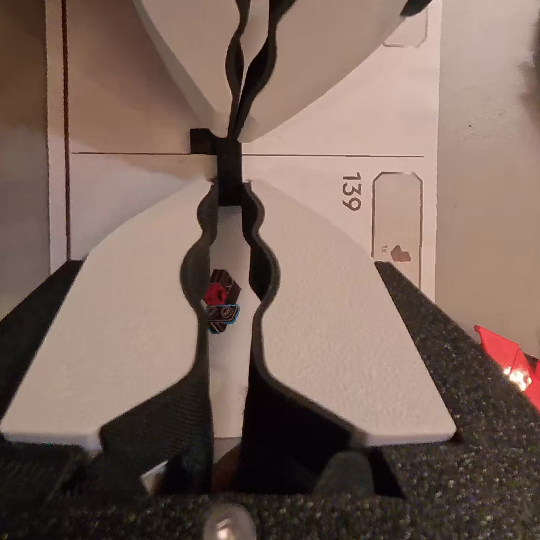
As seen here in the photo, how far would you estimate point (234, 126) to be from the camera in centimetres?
12.6

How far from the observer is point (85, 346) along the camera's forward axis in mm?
76

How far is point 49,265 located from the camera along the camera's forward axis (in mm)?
141

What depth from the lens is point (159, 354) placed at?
0.076 meters

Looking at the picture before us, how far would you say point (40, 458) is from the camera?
0.203 feet

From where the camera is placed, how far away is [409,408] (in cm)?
7.2

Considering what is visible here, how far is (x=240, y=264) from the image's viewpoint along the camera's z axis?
15.0 cm
